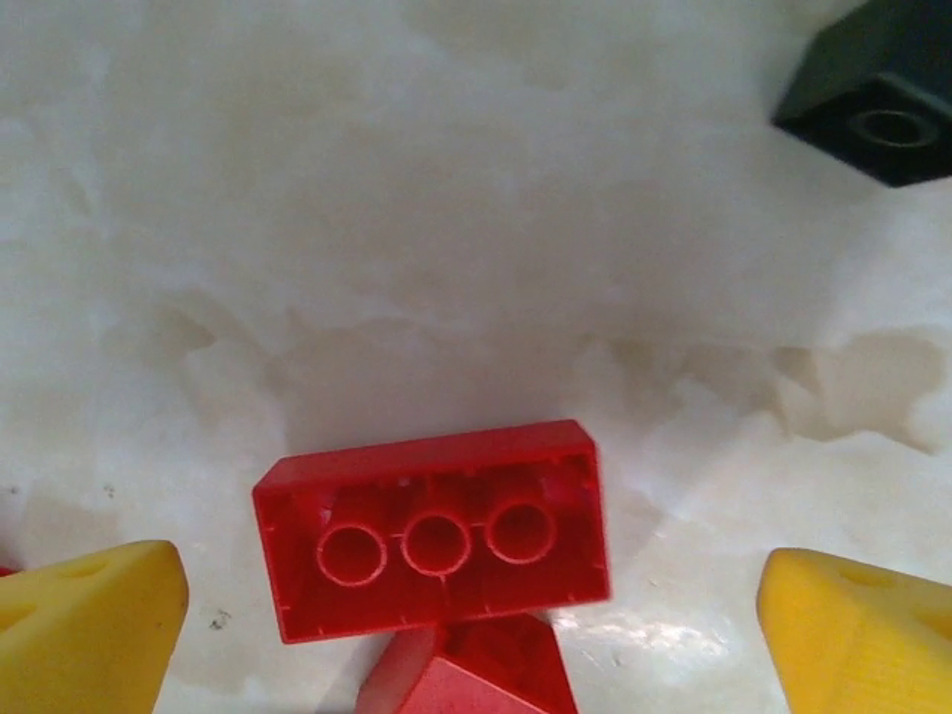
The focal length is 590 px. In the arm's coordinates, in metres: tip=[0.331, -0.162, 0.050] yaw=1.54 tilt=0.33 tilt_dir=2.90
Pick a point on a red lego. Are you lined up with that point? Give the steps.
Red lego: pixel (464, 527)
Spot straight below the gripper: (464, 532)
Error right in the image ≈ 0.000 m
Error up in the image ≈ 0.001 m
Image right, in the arm's axes = (cos(yaw), sin(yaw)) = (cos(1.54), sin(1.54)) = (0.031, 1.000)
Image up, in the arm's axes = (-sin(yaw), cos(yaw)) = (-1.000, 0.031)
Move = error right × image right + error up × image up = 0.000 × (0.031, 1.000) + 0.001 × (-1.000, 0.031) = (-0.001, 0.000) m
Target = tip + move = (0.331, -0.162) + (-0.001, 0.000) = (0.330, -0.162) m
Length of the move = √((-0.001)² + 0.000²) = 0.001 m
Lined up (within 0.02 m)? 0.001 < 0.02, so yes
